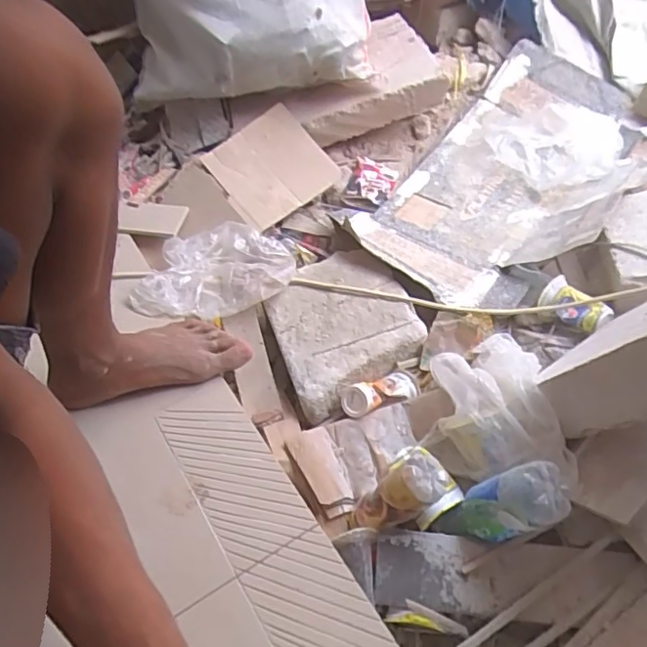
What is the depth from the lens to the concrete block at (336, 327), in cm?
82.0
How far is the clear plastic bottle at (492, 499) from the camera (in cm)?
58.7
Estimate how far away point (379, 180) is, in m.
1.023
